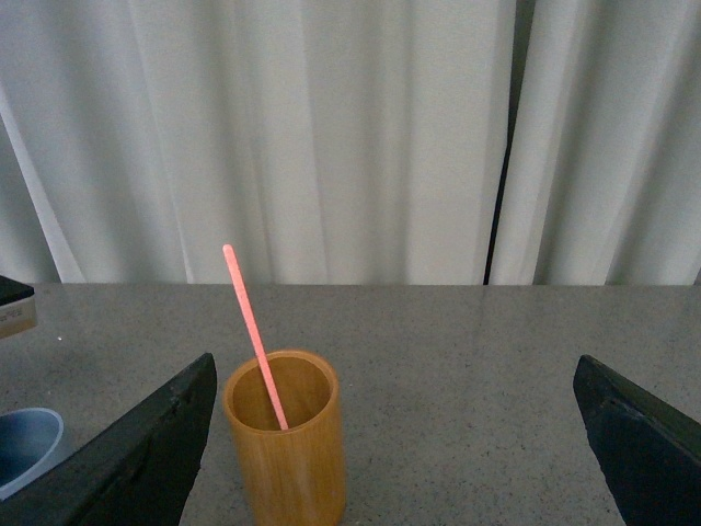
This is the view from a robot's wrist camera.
Does the blue cup appear on the right-hand side relative to the gripper? Reply YES or NO.
NO
Aligning with the holder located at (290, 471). Lateral correction? Vertical correction in cm?
left: 4.6 centimetres, then down: 17.6 centimetres
How much more must the gripper move forward for its fingers to be level with the holder in cm?
~9.5 centimetres
Tell me the up/down offset of the blue cup relative to the end effector's line of sight in the wrist image. I need it in cm.
down: 19.4 centimetres
